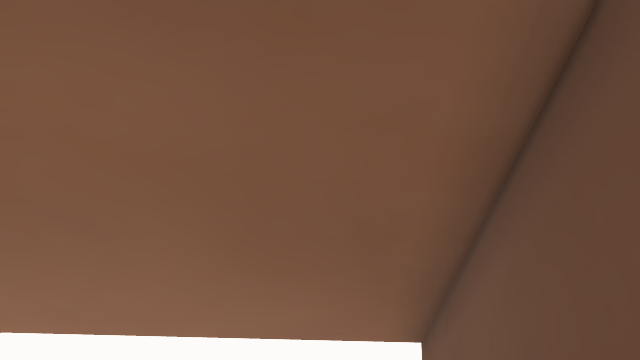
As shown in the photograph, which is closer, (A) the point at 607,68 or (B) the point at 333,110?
(A) the point at 607,68

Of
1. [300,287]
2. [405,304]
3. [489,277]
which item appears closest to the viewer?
[489,277]

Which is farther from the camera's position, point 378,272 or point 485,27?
point 378,272

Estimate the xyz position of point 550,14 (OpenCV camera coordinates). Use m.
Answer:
(0.088, -0.063, 0.206)

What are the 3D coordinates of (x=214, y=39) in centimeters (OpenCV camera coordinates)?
(-4.4, -5.8, 22.3)

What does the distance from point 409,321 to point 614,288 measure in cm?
40.9

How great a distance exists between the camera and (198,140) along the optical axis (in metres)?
0.289

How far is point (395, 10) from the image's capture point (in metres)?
0.207

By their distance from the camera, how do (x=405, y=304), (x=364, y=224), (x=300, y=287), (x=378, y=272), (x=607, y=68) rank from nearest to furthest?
(x=607, y=68), (x=364, y=224), (x=378, y=272), (x=300, y=287), (x=405, y=304)

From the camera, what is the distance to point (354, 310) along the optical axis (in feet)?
1.800

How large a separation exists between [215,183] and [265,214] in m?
0.049

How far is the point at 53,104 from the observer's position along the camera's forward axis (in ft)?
0.870

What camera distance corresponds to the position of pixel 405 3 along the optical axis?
20.3 cm

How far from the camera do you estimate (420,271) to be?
0.447 metres

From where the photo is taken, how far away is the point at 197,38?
223 millimetres

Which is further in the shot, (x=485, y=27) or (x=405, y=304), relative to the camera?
(x=405, y=304)

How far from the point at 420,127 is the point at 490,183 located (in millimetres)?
74

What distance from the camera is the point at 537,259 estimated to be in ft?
0.849

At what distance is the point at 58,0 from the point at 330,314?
0.428 meters

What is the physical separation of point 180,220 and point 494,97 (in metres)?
0.228

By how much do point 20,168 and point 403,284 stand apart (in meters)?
0.312

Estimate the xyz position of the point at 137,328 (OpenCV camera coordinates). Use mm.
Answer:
(-217, 177, 641)

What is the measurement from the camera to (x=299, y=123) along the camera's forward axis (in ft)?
0.893
